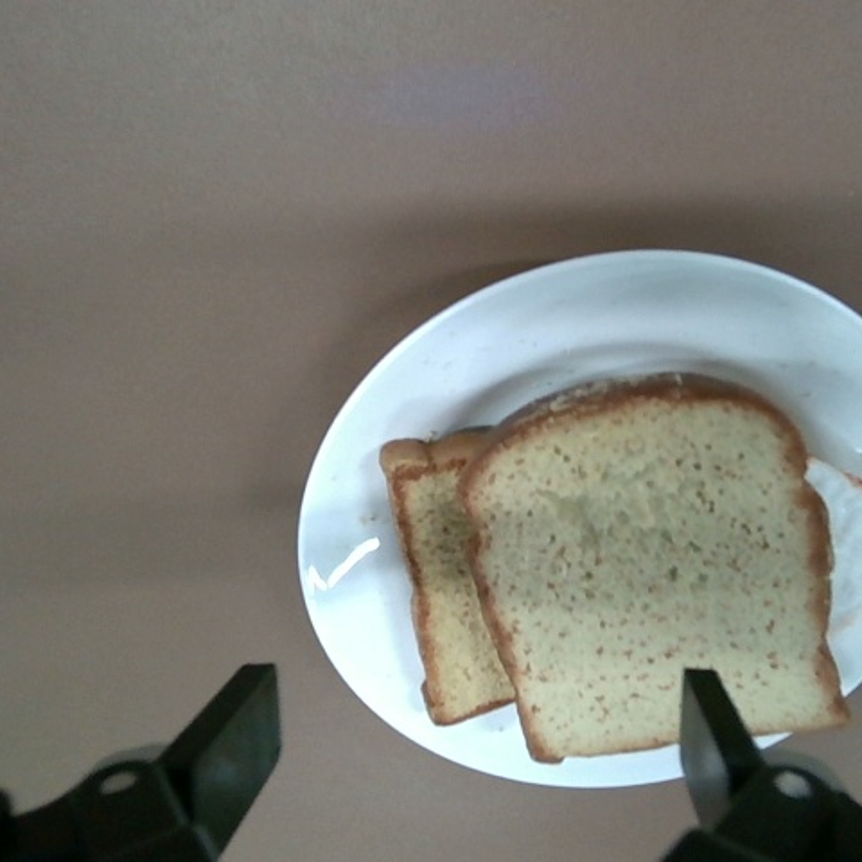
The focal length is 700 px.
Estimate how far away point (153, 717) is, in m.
0.307
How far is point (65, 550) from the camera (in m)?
0.266
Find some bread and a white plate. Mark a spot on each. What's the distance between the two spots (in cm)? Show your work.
Bread: at (654, 539), depth ≈ 20.7 cm
White plate: at (597, 315), depth ≈ 20.9 cm
Gap across the image ≈ 6.9 cm
Depth gap = 20.9 - 20.7 = 0.2 cm
Straight-line distance = √(gap across the image² + depth gap²) = √(6.9² + 0.2²) = 6.9 cm
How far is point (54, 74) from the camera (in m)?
0.196
